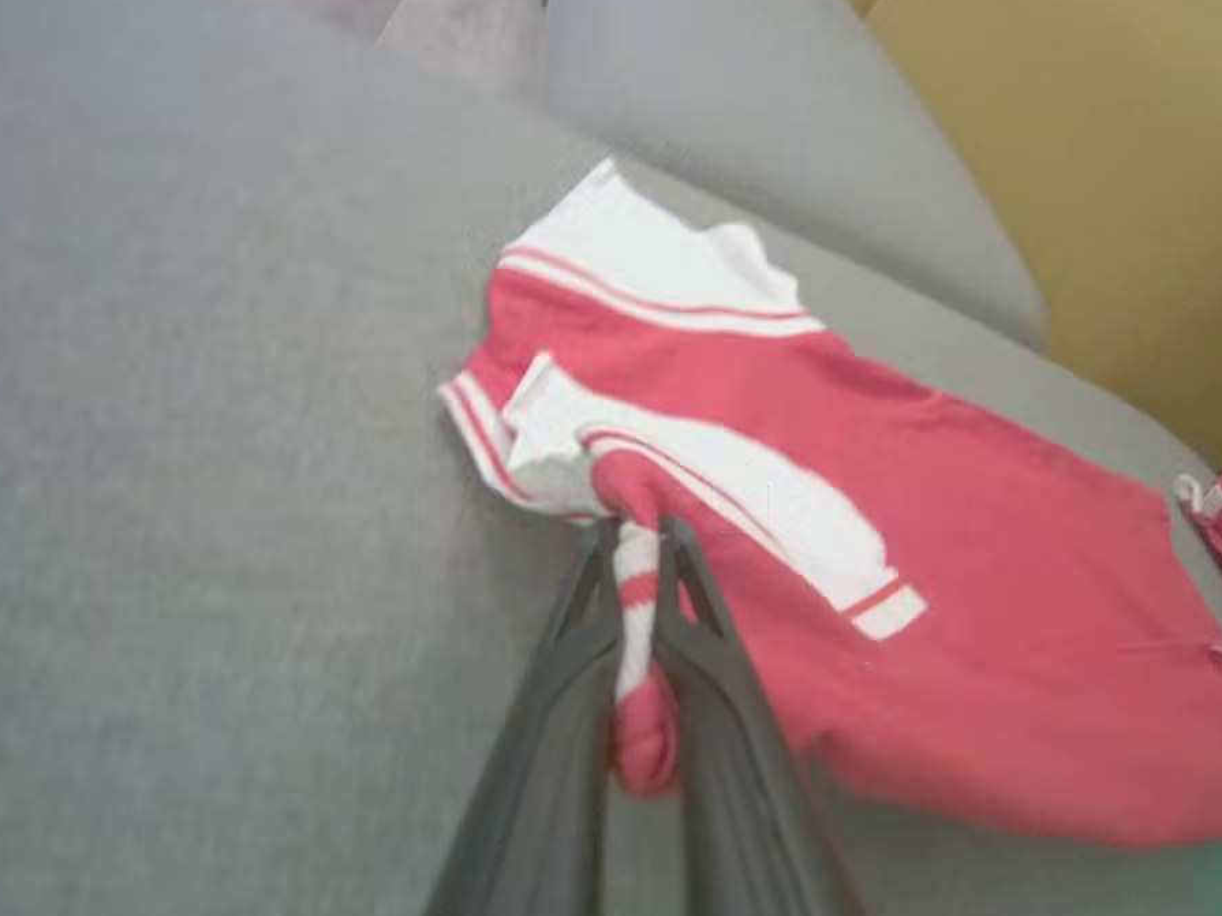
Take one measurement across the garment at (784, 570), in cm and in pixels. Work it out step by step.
True span ~ 30.4 cm
Edge pixels: (465, 364), (1200, 839)
Span in the image = sqrt((1200 - 465)**2 + (839 - 364)**2) = 875 px
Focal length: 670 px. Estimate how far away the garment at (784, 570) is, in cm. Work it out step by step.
Distance = focal length * true span / span in the image = 670 * 30.4 / 875 = 23.3 cm
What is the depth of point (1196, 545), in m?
0.432
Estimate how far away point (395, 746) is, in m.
0.158
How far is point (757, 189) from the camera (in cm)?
56.7
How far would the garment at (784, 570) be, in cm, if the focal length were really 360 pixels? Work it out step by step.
Distance = focal length * true span / span in the image = 360 * 30.4 / 875 = 12.5 cm
